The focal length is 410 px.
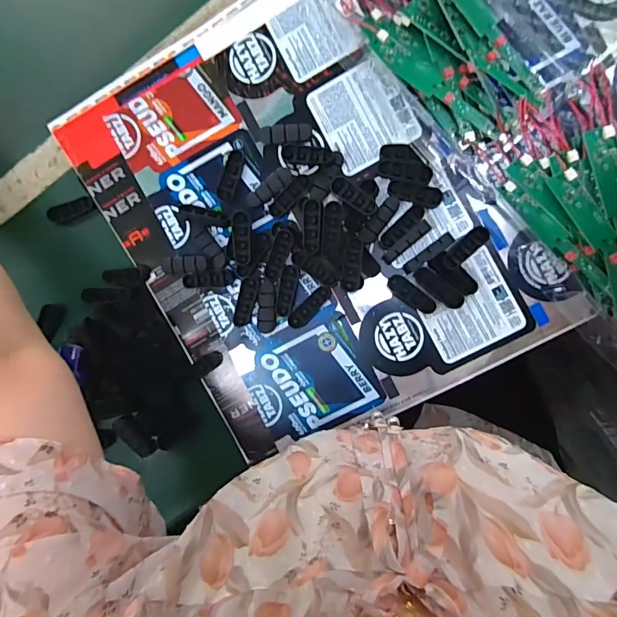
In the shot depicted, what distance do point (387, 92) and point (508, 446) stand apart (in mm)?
309

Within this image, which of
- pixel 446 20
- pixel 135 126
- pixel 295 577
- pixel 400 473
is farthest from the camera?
pixel 135 126

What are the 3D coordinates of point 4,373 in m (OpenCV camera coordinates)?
(-0.205, 0.044, 0.278)

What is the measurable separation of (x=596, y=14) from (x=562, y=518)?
402 mm

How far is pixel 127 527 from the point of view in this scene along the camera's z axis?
0.927 ft

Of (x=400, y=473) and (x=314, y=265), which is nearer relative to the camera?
(x=400, y=473)

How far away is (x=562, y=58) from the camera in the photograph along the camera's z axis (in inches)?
13.90

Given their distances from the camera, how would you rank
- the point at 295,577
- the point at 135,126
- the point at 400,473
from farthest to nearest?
1. the point at 135,126
2. the point at 400,473
3. the point at 295,577

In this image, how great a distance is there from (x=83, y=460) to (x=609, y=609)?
0.304 m

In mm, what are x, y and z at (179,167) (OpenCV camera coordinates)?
(-123, -135, 393)

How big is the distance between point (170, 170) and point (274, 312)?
0.168m

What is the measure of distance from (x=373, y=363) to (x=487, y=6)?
322mm

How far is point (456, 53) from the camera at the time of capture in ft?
1.129

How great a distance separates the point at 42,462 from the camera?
256 mm

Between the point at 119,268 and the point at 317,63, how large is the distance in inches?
10.65

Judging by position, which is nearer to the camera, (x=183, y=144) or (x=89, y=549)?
(x=89, y=549)

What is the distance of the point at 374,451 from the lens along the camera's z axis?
30.5cm

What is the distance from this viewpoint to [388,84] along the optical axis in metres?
0.369

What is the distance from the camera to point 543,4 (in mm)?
354

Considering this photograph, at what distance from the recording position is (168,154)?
0.391m

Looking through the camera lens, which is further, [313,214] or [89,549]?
[313,214]

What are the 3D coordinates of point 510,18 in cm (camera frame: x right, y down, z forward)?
(17.3, -24.9, 35.3)

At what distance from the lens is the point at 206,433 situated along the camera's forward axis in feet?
1.366
